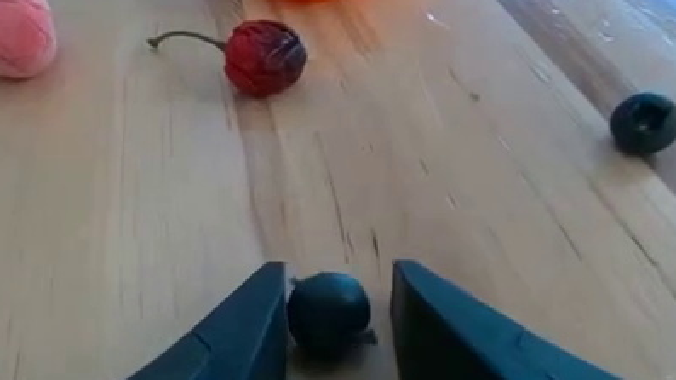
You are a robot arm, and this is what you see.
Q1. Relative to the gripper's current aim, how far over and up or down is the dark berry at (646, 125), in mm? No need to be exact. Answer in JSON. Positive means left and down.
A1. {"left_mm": -78, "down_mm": -23}

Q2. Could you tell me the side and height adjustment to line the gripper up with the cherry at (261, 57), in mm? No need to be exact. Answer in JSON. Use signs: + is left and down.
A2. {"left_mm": 18, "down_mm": -36}

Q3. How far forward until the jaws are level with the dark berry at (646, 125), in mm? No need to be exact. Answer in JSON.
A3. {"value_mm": 39}

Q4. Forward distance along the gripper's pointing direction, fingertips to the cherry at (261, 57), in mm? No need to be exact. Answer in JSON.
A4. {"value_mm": 62}

